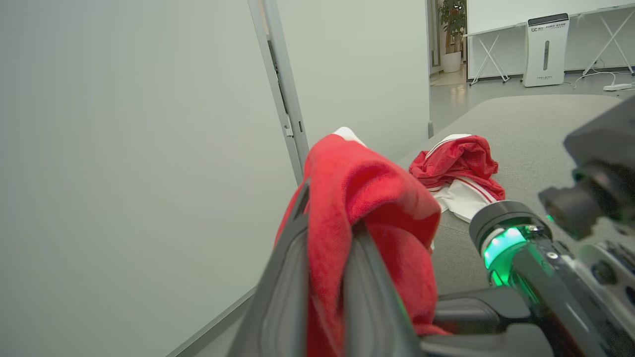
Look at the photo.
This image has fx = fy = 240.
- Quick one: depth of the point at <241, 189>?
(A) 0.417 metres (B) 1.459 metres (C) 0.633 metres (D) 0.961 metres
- (C)
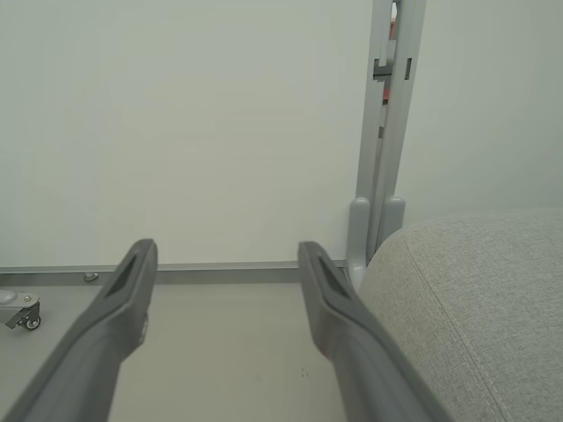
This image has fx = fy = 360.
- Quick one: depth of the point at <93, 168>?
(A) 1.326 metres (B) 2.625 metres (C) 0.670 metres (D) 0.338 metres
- (C)
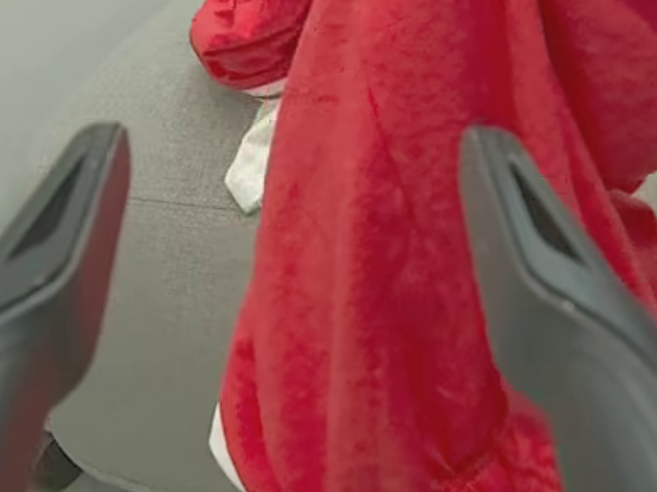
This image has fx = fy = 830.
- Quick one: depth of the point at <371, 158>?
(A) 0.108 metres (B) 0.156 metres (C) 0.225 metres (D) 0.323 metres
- (B)
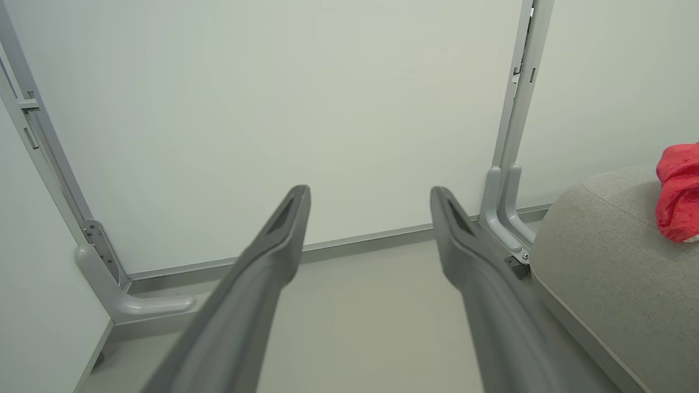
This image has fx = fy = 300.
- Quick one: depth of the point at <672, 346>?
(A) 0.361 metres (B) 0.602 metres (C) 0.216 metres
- (A)
